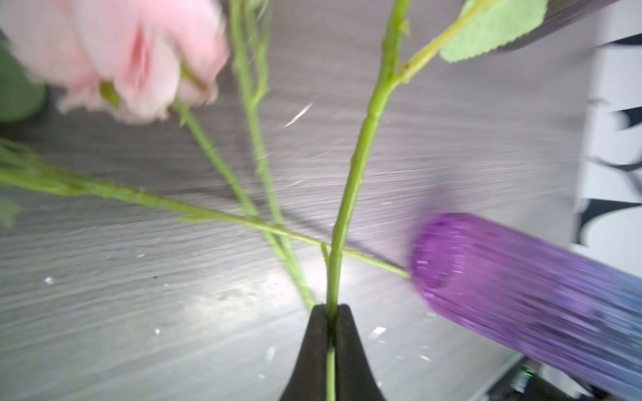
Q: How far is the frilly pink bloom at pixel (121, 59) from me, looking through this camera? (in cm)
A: 8.4 cm
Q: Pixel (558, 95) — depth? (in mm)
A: 390 mm
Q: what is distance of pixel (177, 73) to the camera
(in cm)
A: 9.5 cm
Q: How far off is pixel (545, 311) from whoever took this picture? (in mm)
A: 175 mm
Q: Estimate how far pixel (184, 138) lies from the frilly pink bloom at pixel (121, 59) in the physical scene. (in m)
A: 0.052 m
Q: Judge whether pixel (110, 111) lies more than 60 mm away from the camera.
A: Yes
